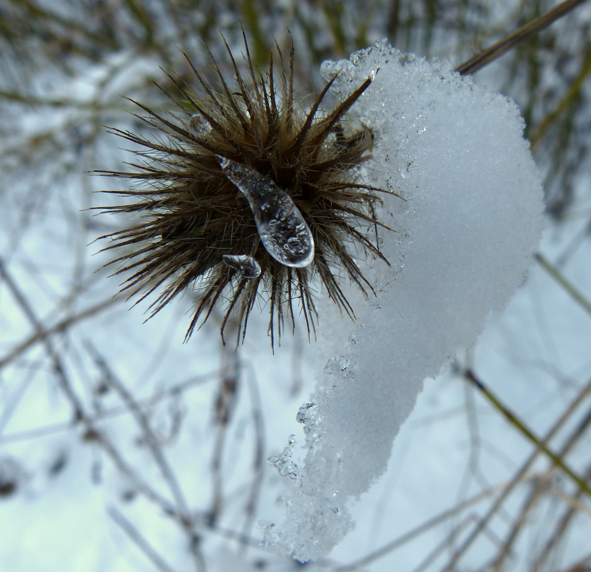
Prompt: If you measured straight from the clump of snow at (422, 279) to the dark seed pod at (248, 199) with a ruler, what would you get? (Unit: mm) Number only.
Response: 17

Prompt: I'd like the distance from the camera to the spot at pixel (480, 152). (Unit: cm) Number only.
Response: 5

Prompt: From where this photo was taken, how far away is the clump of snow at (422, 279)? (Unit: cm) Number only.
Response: 5

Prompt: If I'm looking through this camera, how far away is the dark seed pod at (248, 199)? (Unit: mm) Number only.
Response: 51

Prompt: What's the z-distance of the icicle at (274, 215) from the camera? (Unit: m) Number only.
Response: 0.05

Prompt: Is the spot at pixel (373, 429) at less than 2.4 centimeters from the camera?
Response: No

